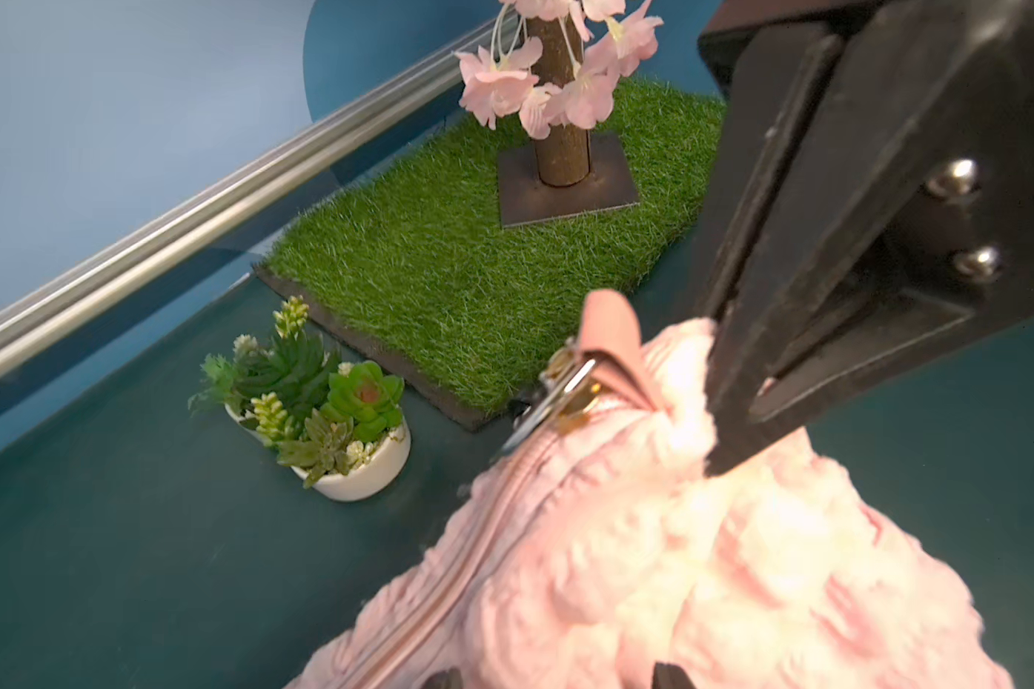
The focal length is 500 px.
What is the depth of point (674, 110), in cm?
57.2
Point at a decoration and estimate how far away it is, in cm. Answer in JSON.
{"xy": [549, 79], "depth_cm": 27.4}
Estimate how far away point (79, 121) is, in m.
0.394
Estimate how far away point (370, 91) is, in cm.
55.2
